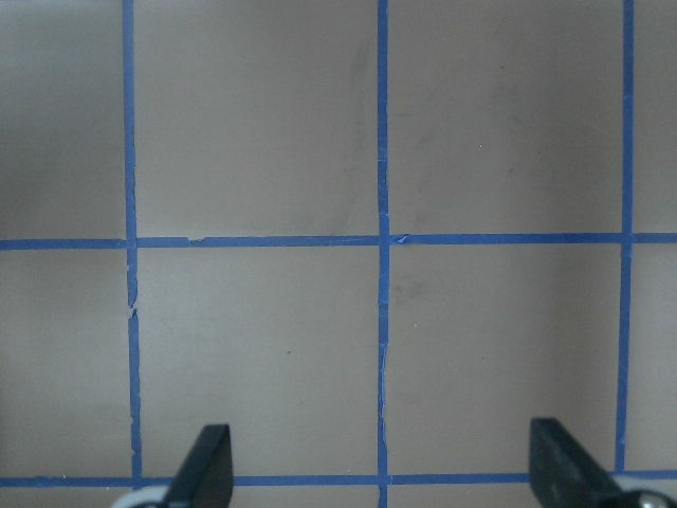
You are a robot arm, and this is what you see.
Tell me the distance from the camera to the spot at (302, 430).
about 0.484 m

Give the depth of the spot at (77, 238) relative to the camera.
about 0.471 m

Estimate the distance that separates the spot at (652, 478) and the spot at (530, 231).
about 0.279 m

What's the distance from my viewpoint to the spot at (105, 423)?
about 0.481 m

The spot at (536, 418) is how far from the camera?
about 0.485 m

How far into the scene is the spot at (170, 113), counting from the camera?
about 0.466 m

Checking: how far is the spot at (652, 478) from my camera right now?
about 0.488 m

